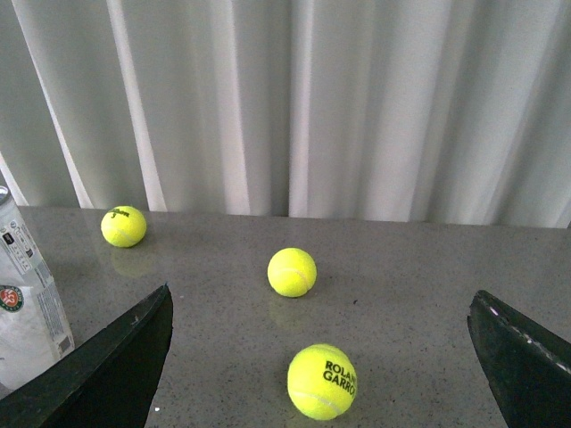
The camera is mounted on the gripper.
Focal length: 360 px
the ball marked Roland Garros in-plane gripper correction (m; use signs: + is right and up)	[+0.02, -0.22]
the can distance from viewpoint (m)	0.32
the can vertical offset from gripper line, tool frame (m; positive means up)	-0.17
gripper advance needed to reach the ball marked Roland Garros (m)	0.13
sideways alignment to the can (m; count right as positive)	-0.24
